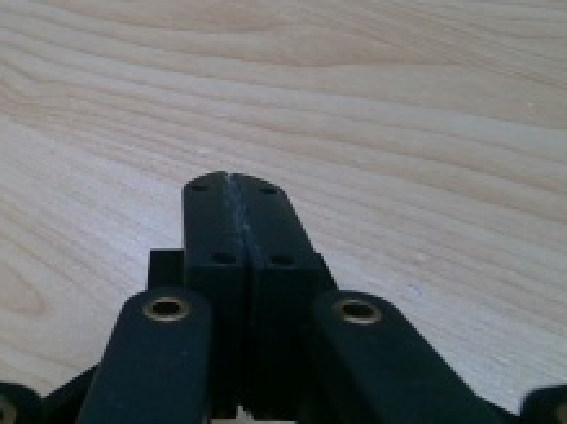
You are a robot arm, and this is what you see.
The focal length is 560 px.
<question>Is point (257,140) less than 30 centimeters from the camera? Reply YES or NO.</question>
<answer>YES</answer>
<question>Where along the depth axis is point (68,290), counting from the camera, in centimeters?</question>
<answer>roughly 13.6 centimeters</answer>
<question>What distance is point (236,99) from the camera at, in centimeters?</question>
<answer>roughly 18.1 centimeters</answer>
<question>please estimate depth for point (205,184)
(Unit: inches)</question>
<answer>roughly 4.4 inches</answer>
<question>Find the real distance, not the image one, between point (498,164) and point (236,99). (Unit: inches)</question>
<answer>roughly 3.1 inches</answer>
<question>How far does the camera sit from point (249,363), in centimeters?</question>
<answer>roughly 8.1 centimeters</answer>
